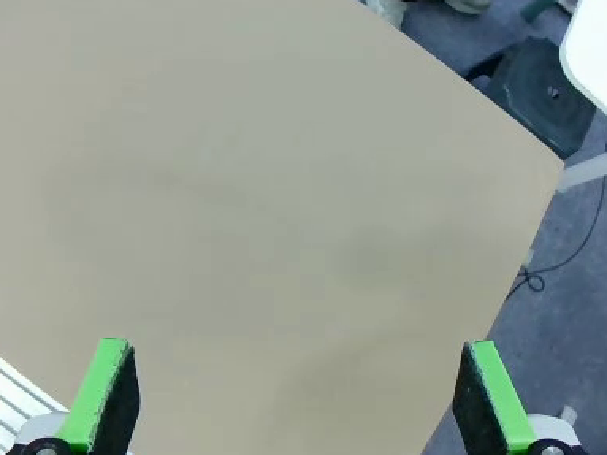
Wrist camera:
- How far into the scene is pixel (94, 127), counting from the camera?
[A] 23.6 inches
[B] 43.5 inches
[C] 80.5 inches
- [A] 23.6 inches
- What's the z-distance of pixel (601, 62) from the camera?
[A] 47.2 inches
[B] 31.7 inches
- [B] 31.7 inches
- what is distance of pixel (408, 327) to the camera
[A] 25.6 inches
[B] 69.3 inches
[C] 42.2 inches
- [A] 25.6 inches
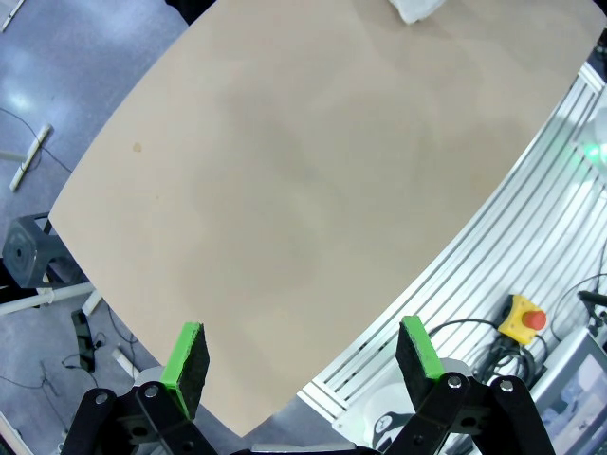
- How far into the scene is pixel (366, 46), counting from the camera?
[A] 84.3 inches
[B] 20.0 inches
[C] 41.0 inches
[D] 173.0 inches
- [B] 20.0 inches
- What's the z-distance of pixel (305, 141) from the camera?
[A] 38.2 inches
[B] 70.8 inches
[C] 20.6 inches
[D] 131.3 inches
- [C] 20.6 inches
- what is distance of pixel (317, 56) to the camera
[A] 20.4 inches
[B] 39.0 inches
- [A] 20.4 inches
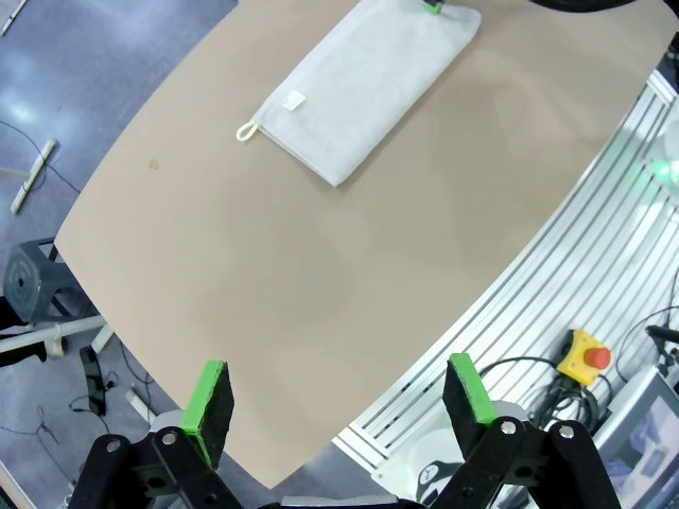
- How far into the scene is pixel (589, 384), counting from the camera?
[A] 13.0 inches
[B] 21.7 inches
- [B] 21.7 inches
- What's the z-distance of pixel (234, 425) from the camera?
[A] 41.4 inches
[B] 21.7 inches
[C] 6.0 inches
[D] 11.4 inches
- [B] 21.7 inches
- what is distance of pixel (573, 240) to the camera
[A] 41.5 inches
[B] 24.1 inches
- [B] 24.1 inches
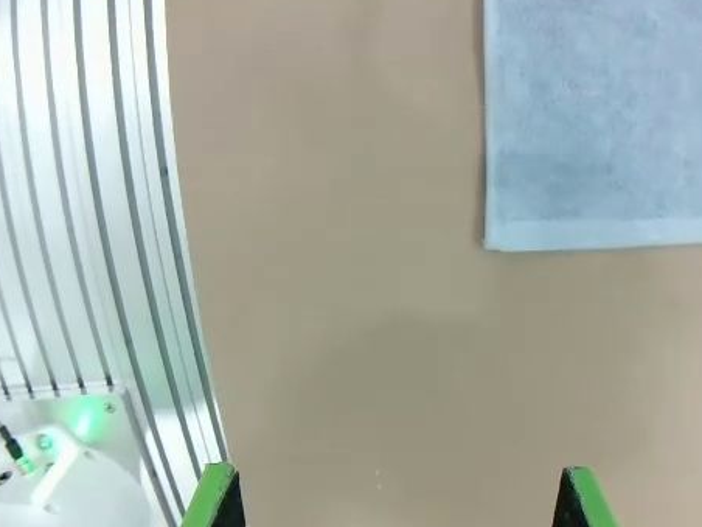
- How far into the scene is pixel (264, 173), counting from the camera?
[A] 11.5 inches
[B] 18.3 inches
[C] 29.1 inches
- [A] 11.5 inches
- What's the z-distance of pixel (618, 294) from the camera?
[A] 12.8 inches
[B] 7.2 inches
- [A] 12.8 inches
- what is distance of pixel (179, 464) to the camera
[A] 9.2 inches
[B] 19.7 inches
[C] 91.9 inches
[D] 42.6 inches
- [B] 19.7 inches
